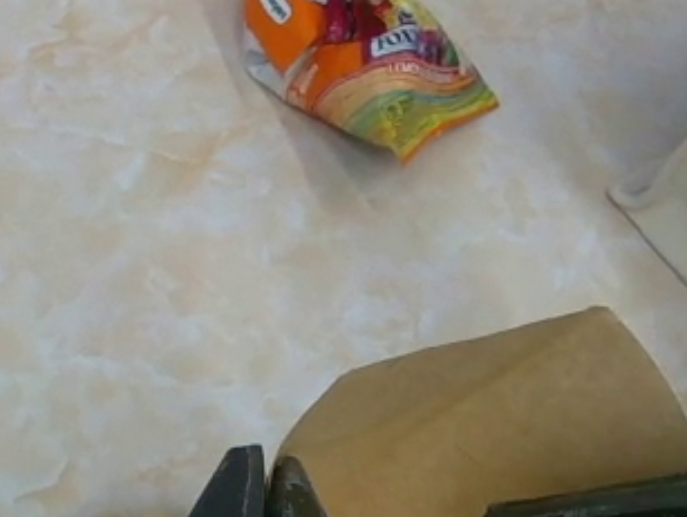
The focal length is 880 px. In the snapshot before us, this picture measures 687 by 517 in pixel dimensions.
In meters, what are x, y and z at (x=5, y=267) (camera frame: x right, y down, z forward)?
(-0.149, 0.004, 0.376)

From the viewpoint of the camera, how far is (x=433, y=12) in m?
0.546

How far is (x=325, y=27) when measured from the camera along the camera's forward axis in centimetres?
44.4

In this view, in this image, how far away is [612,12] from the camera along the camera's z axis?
59.5cm

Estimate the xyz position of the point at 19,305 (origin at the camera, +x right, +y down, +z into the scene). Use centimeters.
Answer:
(-14.1, 2.0, 36.9)

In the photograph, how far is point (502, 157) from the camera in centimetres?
50.0

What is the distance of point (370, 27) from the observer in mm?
433

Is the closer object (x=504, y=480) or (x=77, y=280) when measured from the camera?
(x=504, y=480)

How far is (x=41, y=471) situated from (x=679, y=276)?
0.348m

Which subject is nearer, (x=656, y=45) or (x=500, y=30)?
(x=500, y=30)

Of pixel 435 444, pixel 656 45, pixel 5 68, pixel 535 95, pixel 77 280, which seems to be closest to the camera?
pixel 435 444

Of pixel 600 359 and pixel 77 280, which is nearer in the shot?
pixel 600 359

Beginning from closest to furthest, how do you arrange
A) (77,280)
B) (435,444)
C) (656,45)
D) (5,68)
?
1. (435,444)
2. (77,280)
3. (5,68)
4. (656,45)

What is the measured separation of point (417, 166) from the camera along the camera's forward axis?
478mm

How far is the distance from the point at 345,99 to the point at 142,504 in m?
0.213

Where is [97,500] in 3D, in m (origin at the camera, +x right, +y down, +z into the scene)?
(-0.099, 0.097, 0.336)

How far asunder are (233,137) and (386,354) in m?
0.136

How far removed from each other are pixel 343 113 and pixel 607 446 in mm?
291

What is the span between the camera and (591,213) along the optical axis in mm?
499

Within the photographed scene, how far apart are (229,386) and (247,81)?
17.6 centimetres

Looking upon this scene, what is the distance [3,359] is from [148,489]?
8.3cm

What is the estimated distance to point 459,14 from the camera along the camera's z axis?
1.809 ft

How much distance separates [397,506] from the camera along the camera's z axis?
16.4cm
